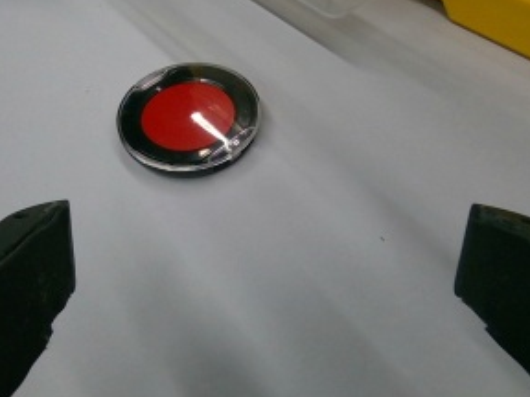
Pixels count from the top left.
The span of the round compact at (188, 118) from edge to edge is 6.1 cm.
